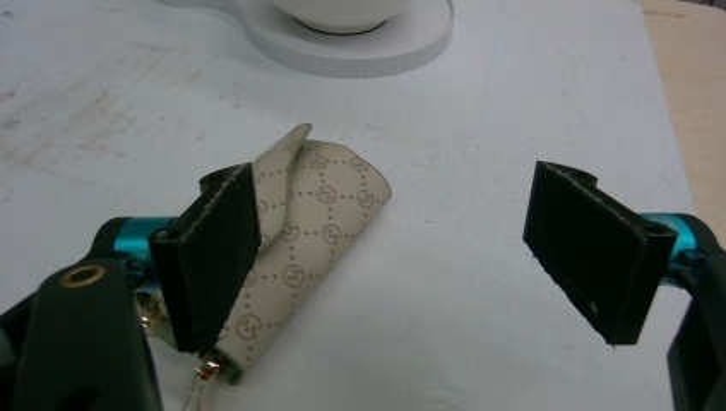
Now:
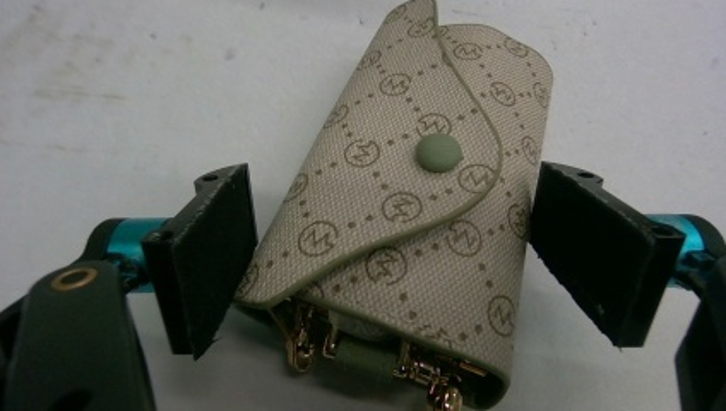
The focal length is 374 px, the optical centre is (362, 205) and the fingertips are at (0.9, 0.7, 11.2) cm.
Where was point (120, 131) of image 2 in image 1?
[116, 176]
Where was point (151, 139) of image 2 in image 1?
[130, 184]
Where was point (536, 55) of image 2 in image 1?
[374, 171]
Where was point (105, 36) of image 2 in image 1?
[133, 115]
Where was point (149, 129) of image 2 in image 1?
[132, 178]
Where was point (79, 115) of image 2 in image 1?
[98, 163]
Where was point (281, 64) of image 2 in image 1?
[230, 148]
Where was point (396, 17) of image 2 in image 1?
[290, 134]
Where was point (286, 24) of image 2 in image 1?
[247, 121]
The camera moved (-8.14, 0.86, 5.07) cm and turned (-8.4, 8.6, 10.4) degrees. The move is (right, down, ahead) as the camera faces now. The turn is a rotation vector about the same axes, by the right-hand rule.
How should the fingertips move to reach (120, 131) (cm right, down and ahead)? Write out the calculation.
In image 1: (116, 176)
Lens distortion: small
Without the rotation = (116, 176) rotated by (8.4, -8.6, -10.4) degrees = (15, 170)
Parallax in x = 15 - 120 = -105 px
Pixels from centre = 15 - 362 = -347 px
Depth = (focal length * move right - pixels from centre * move ahead) / parallax = (374 * (-8.14) - (-347) * 5.07) / (-105) = (-3044.36 - (-1759.29)) / (-105) = -1285.07 / (-105) = 12.2 cm
Right of the camera = (x - centre x) * depth / focal length = (120 - 362) * 12.2 / 374 = -7.9 cm
Down from the camera = (y - centre y) * depth / focal length = (131 - 205) * 12.2 / 374 = -2.4 cm
From the fingertips = (right, down, depth) - fingertips = (-7.9, -2.4, 12.2) - (0.9, 0.7, 11.2) = (-8.8, -3.1, 1.0) cm
Between the fingers? no
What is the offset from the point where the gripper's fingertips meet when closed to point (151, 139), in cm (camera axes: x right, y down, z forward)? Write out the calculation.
In image 1: (130, 184)
Lens distortion: small
Without the rotation = (130, 184) rotated by (8.4, -8.6, -10.4) degrees = (35, 176)
Parallax in x = 35 - 151 = -116 px
Pixels from centre = 35 - 362 = -327 px
Depth = (focal length * move right - pixels from centre * move ahead) / parallax = (374 * (-8.14) - (-327) * 5.07) / (-116) = (-3044.36 - (-1657.89)) / (-116) = -1386.47 / (-116) = 12.0 cm
Right of the camera = (x - centre x) * depth / focal length = (151 - 362) * 12.0 / 374 = -6.8 cm
Down from the camera = (y - centre y) * depth / focal length = (139 - 205) * 12.0 / 374 = -2.1 cm
From the fingertips = (right, down, depth) - fingertips = (-6.8, -2.1, 12.0) - (0.9, 0.7, 11.2) = (-7.7, -2.8, 0.8) cm
Between the fingers? no
